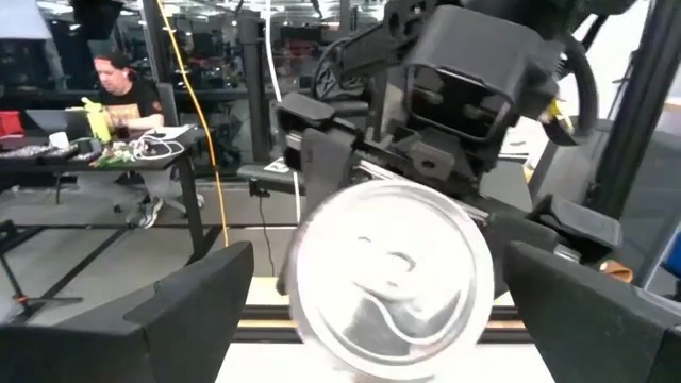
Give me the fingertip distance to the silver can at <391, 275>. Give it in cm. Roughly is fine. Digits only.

1

